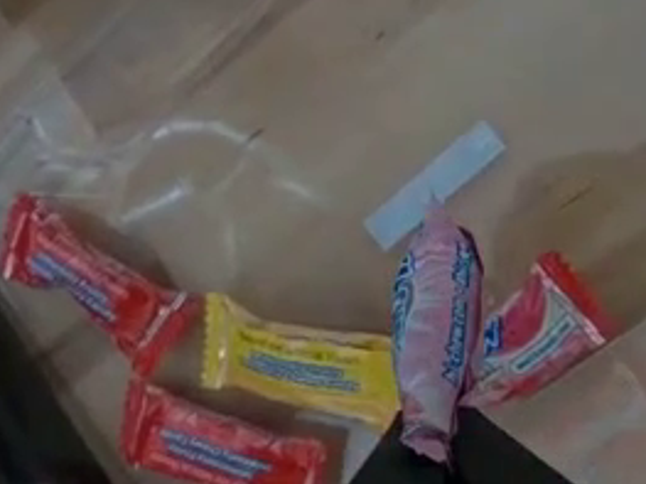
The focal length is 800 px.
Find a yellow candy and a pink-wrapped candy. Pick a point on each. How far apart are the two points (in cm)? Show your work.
Yellow candy: pixel (310, 367), depth ≈ 19.4 cm
Pink-wrapped candy: pixel (435, 313), depth ≈ 11.0 cm
Offset across the image ≈ 2.5 cm
Depth offset = 19.4 - 11.0 = 8.4 cm
Straight-line distance = sqrt(offset across the image^2 + depth offset^2) = sqrt(2.5^2 + 8.4^2) = 8.8 cm
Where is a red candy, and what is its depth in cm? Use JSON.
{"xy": [185, 441], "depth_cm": 21.0}
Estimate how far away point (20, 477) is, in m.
0.22
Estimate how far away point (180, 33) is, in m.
0.21
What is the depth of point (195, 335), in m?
0.21
